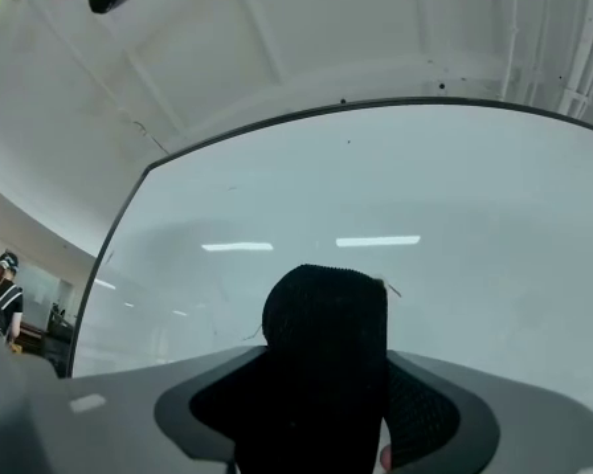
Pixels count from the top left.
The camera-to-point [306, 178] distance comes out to 19.3 cm.
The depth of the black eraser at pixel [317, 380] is 7.7 cm.
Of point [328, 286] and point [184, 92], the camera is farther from point [184, 92].
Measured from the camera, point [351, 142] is 20.6 cm away.
